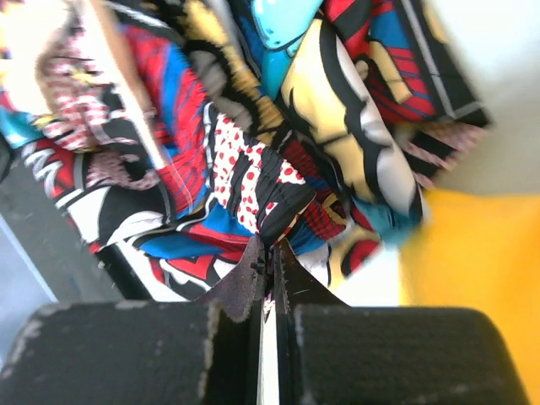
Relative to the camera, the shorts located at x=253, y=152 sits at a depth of 140 millimeters.
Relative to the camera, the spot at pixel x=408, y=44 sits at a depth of 113 millimeters.
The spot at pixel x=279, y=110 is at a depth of 150 millimeters.
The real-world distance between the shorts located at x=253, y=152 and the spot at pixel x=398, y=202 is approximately 62 millimeters.
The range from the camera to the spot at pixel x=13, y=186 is 331 millimeters.
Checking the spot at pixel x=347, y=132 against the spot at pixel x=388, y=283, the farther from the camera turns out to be the spot at pixel x=388, y=283.
